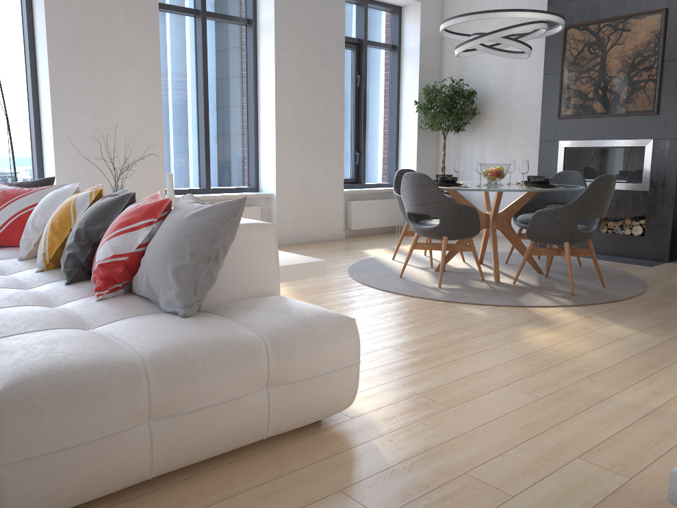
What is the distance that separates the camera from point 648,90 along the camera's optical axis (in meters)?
5.96

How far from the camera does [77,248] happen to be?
2.73 meters

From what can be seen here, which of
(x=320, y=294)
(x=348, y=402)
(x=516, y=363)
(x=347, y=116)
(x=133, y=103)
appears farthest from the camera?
(x=347, y=116)

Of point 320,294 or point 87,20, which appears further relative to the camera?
point 87,20

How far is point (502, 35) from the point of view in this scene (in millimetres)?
4703

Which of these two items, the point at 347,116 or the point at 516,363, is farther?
the point at 347,116

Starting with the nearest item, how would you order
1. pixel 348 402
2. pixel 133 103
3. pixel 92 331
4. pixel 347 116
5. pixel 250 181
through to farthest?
pixel 92 331, pixel 348 402, pixel 133 103, pixel 250 181, pixel 347 116

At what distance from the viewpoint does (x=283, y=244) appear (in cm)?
689

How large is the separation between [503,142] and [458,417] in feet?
19.4

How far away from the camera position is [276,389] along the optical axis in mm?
2052

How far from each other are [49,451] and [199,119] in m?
5.38

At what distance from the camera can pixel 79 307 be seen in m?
2.31

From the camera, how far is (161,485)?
186cm

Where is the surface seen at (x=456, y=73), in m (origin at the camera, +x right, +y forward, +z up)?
(1.57, 8.11, 2.41)

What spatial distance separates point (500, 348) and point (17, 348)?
7.60 feet

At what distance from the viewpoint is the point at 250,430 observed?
201cm

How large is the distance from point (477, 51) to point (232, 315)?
162 inches

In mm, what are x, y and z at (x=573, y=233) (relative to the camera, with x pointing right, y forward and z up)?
(1733, 4475, 149)

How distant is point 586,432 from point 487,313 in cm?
173

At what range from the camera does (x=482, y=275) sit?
16.4ft

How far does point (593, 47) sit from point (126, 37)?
183 inches

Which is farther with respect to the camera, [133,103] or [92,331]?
[133,103]

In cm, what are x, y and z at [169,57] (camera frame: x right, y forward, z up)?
(-174, 626, 203)
